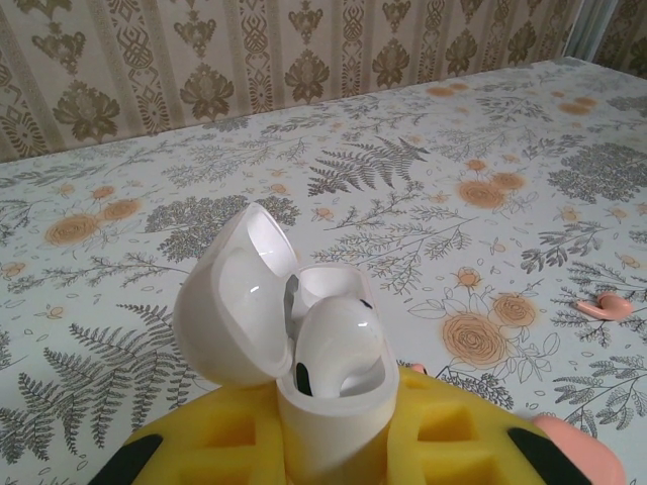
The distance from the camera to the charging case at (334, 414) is 5.8cm.
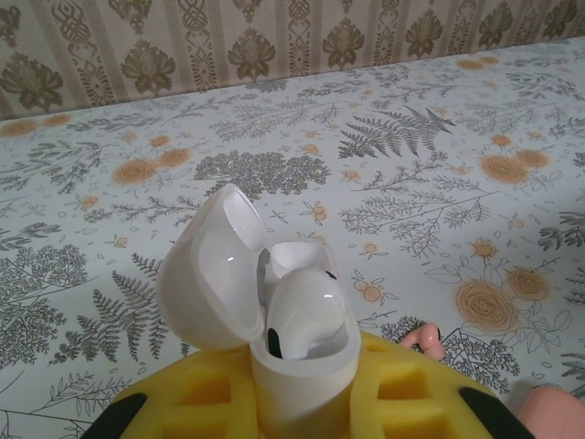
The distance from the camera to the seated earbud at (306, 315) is 6.5cm.
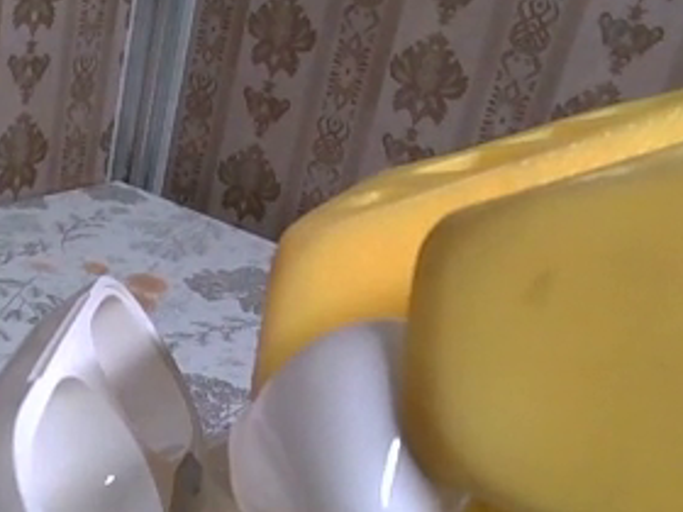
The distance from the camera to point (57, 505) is 6.1cm.
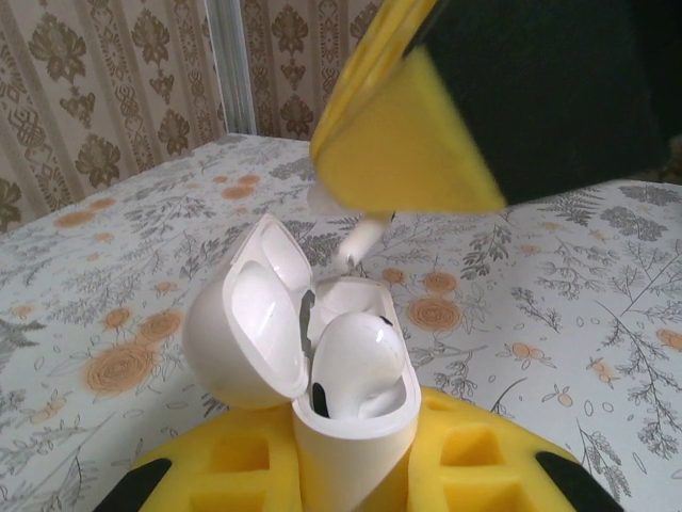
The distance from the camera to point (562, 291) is 32.9cm.
